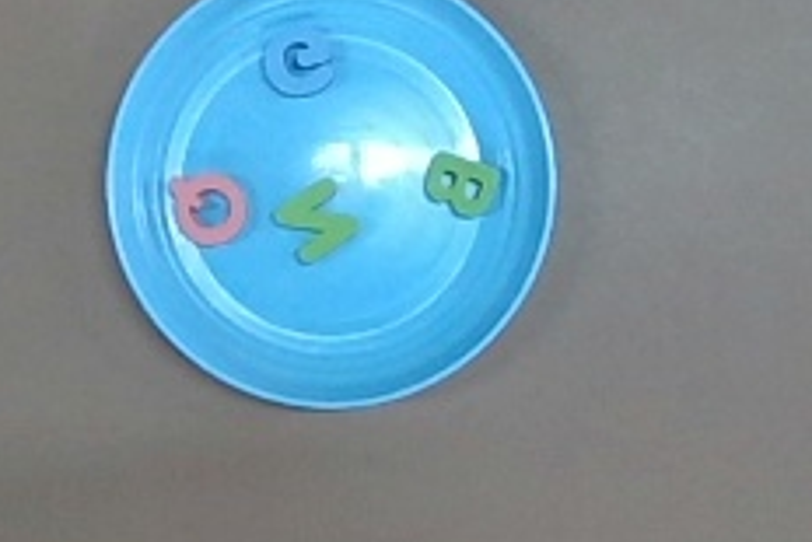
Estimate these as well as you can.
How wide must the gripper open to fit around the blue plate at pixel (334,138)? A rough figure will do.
20cm.
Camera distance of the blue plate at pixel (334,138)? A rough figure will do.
62cm.
